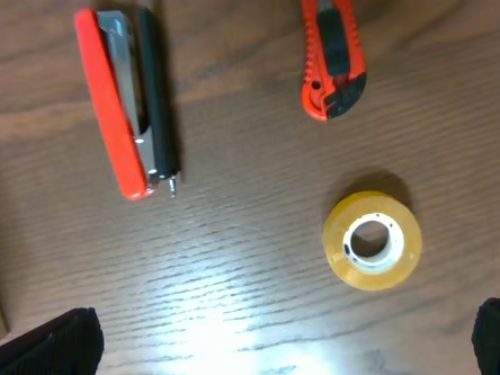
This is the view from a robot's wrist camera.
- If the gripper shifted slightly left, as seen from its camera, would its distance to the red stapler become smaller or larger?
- smaller
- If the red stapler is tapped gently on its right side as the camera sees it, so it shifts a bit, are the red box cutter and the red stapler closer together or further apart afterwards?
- further apart
